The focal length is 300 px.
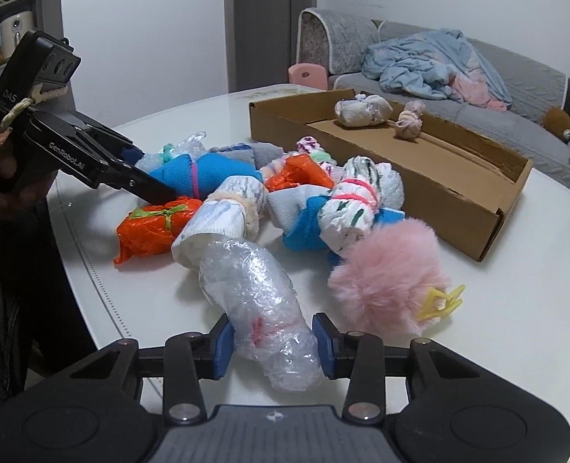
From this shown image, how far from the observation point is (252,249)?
13.5 centimetres

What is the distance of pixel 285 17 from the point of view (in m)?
1.84

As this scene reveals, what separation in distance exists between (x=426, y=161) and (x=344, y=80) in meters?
1.15

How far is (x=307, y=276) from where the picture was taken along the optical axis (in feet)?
0.67

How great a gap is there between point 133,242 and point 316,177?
0.456ft

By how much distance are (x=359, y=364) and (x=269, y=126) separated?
33.9cm

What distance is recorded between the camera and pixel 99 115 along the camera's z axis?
112.4 cm

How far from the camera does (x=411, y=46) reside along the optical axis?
125.4 centimetres

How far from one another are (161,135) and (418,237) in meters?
0.43

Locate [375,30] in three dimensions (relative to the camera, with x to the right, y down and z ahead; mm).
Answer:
(550, -1213, 1484)

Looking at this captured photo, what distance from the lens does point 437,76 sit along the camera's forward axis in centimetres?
109.9

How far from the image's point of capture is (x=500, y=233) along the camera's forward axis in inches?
9.86

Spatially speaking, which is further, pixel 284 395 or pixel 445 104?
pixel 445 104

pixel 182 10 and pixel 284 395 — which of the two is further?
pixel 182 10

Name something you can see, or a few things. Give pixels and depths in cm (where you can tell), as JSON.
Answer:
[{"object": "pink fluffy ball", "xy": [386, 276], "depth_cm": 13.2}, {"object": "clear plastic-wrapped roll", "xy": [260, 301]}]

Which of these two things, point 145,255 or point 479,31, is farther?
point 479,31

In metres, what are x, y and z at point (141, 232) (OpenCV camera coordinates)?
(-0.096, 0.000, 0.190)

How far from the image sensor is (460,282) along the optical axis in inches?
7.86
